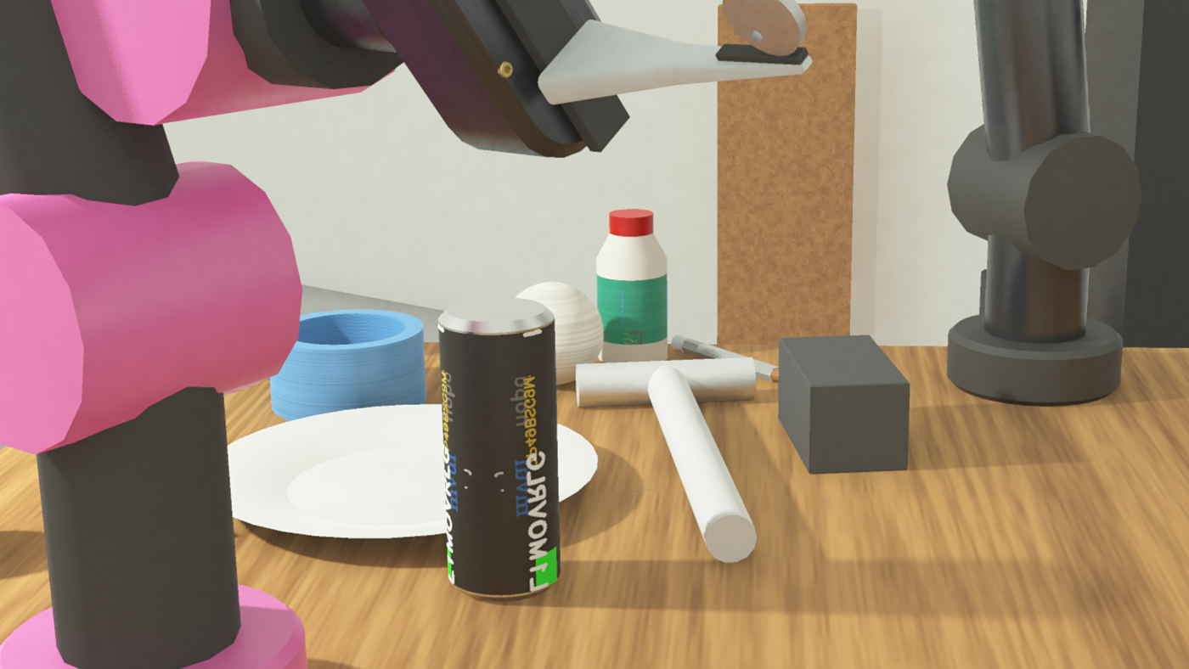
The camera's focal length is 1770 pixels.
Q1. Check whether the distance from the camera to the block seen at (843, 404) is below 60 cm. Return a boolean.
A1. false

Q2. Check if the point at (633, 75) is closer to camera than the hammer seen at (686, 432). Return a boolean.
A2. true

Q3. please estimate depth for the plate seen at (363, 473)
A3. approx. 98.0 cm

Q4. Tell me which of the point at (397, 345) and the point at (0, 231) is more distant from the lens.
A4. the point at (397, 345)

